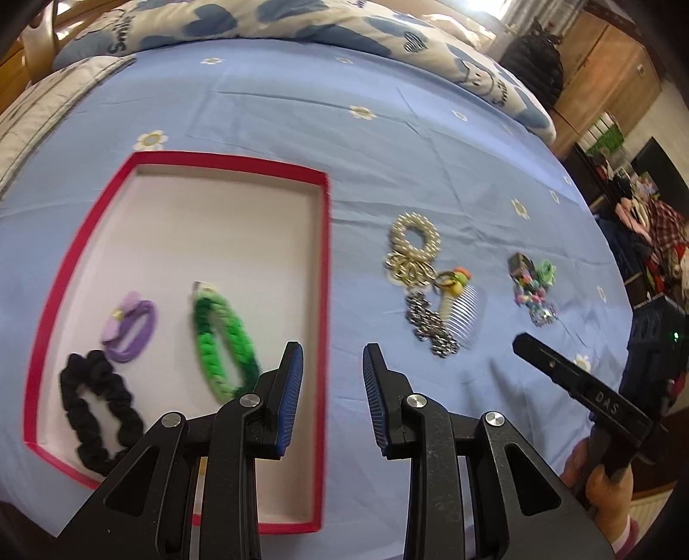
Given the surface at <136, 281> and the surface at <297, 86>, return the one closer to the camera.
The surface at <136, 281>.

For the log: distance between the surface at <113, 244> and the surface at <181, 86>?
Roughly 0.333 m.

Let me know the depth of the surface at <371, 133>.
Roughly 0.345 m.

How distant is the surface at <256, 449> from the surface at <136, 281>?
Roughly 0.174 m.

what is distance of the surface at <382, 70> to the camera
Roughly 0.529 m.

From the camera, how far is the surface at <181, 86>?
Roughly 0.303 m.

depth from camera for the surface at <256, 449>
Roughly 0.065 m.

